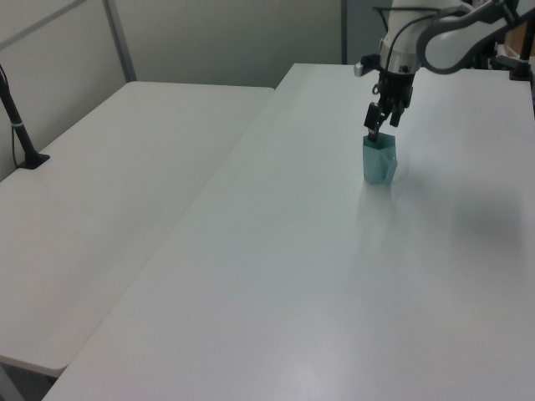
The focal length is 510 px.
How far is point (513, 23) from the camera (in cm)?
87.6
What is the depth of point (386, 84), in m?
1.112
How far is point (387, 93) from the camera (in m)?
1.122
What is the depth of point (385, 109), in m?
1.150
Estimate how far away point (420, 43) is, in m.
0.957
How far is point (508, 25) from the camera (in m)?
0.880
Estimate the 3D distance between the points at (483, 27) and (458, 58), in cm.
6.5
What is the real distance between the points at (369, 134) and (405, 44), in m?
0.225
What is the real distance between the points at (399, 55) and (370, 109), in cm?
13.3
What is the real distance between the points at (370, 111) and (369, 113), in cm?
0.5
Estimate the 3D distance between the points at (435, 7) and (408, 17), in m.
0.055
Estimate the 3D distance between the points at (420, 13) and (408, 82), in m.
0.154
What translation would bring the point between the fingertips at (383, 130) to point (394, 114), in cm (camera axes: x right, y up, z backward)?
2.8, 4.2, -0.9
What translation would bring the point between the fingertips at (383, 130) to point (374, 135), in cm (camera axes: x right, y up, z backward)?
-3.1, -1.7, 4.2
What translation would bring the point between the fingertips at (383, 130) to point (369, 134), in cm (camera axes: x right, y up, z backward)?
-4.0, -1.5, 3.8
